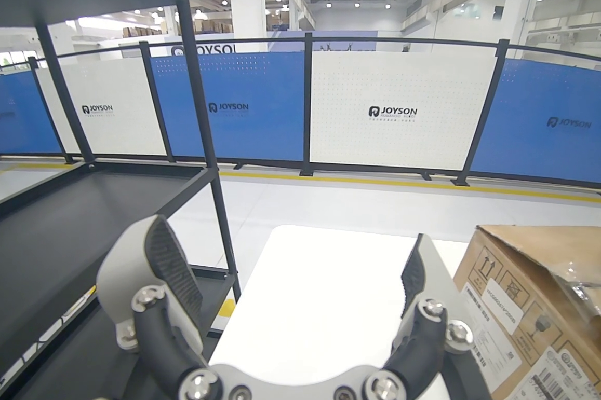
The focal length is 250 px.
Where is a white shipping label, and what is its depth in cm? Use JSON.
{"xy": [497, 359], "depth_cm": 23.2}
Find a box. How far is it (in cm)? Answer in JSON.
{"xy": [539, 292], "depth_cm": 19.1}
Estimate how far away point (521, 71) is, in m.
1.807
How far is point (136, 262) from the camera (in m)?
0.076
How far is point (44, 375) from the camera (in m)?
0.507
